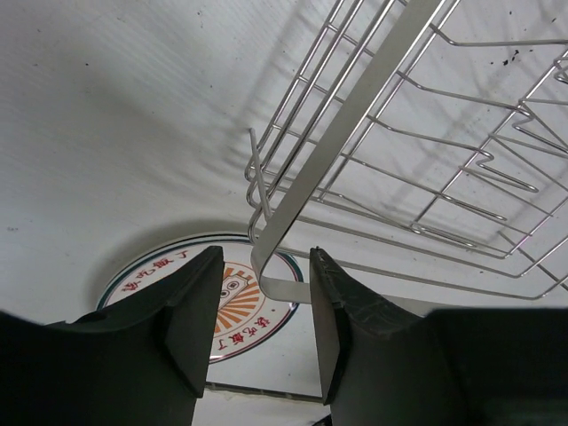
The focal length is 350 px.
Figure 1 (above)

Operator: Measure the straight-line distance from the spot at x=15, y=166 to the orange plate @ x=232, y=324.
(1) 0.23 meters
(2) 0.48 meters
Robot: (1)
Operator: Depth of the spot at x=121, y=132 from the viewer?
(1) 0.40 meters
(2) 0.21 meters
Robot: (2)
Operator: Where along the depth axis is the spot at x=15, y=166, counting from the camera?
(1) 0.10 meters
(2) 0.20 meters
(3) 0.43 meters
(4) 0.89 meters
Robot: (2)
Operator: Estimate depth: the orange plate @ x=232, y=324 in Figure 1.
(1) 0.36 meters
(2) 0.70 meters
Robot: (1)
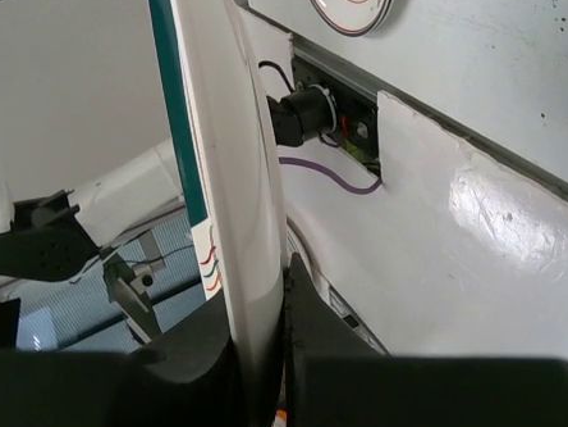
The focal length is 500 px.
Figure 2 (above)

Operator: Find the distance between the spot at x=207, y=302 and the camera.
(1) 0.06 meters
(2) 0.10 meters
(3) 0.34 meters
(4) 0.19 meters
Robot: (2)
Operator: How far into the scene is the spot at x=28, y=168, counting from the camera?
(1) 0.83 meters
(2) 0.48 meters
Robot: (1)
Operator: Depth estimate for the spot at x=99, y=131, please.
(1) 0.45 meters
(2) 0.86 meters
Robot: (2)
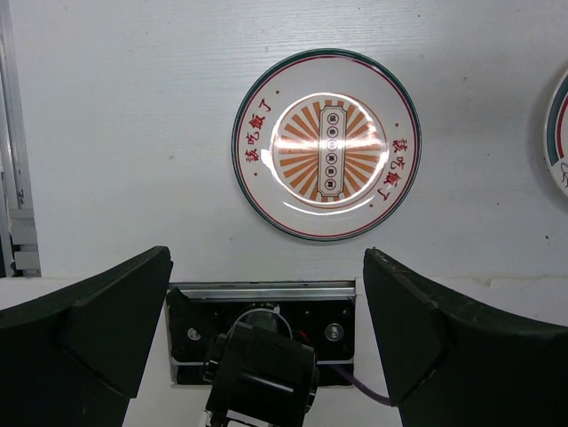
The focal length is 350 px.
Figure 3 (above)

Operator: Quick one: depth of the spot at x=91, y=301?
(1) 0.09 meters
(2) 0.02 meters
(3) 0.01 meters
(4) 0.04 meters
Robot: (1)
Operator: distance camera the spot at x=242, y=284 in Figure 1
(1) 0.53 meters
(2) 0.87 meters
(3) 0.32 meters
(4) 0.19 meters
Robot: (3)
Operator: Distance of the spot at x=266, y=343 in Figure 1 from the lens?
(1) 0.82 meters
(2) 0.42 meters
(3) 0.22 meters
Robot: (2)
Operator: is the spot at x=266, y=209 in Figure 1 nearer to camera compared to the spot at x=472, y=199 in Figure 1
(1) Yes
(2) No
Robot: (1)
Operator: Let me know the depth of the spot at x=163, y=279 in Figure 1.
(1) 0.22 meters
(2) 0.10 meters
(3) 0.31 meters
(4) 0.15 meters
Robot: (2)
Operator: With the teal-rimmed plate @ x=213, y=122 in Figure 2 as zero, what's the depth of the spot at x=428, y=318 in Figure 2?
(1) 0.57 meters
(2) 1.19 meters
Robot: (1)
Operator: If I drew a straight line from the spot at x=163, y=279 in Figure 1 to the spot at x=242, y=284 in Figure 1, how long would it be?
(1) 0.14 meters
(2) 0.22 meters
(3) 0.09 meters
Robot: (2)
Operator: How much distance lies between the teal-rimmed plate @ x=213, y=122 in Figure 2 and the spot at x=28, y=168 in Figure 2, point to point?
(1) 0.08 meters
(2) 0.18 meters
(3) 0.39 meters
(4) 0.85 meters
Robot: (4)
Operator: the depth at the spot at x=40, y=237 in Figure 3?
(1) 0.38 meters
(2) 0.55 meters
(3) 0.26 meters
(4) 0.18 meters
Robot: (1)
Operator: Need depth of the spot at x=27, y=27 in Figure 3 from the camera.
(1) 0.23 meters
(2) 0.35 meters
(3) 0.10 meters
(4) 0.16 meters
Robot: (2)
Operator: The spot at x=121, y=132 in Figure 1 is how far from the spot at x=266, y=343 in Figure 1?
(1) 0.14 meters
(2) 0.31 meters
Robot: (2)
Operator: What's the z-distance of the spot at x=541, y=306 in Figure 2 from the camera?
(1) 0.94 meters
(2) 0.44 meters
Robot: (2)
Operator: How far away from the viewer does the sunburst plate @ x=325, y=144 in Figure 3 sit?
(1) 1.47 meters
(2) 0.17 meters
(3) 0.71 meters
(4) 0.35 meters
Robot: (4)
